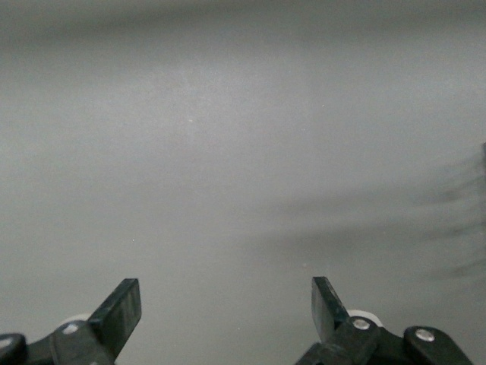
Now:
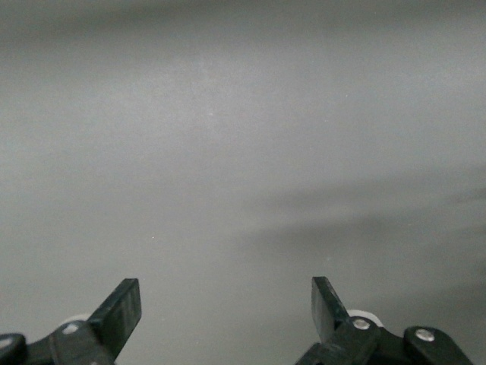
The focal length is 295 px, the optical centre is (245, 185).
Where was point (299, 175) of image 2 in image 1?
[276, 181]
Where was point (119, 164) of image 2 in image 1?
[101, 168]
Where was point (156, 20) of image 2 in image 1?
[138, 29]
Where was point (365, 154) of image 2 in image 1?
[340, 162]
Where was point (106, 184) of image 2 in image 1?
[88, 187]
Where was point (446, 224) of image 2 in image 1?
[419, 232]
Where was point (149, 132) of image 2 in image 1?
[131, 137]
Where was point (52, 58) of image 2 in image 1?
[38, 63]
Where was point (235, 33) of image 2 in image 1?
[214, 43]
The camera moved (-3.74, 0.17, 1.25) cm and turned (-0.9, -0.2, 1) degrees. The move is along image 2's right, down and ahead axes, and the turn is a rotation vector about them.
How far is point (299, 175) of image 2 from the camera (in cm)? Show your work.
Same point in image 1: (276, 181)
Lens distortion: small
Corrected for the turn = (276, 181) rotated by (0.9, 0.2, -1) degrees = (277, 176)
Shift in x = 277 - 299 = -22 px
Pixels from centre = 277 - 245 = 32 px
Depth = (focal length × move right - pixels from centre × move ahead) / shift = (295 × (-3.74) - 32 × 1.25) / (-22) = (-1103.3 - 40) / (-22) = -1143.3 / (-22) = 52.0 cm
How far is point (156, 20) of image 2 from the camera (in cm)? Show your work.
Same point in image 1: (138, 29)
Lens distortion: small
Corrected for the turn = (138, 29) rotated by (0.9, 0.2, -1) degrees = (136, 25)
Shift in x = 136 - 156 = -20 px
Pixels from centre = 136 - 245 = -109 px
Depth = (focal length × move right - pixels from centre × move ahead) / shift = (295 × (-3.74) - (-109) × 1.25) / (-20) = (-1103.3 - (-136.25)) / (-20) = -967.05 / (-20) = 48.4 cm
